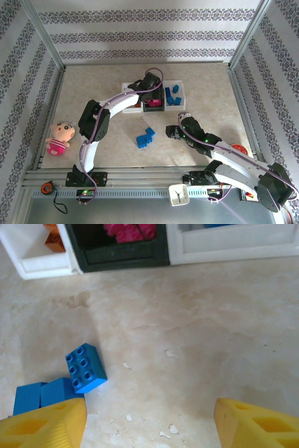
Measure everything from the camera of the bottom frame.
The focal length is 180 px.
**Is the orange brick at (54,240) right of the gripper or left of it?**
Easy: left.

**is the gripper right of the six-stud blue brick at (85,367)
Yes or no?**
Yes

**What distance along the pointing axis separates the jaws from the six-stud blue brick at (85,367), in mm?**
Approximately 100 mm.

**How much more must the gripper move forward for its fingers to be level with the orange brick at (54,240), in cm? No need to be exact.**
27 cm or so.

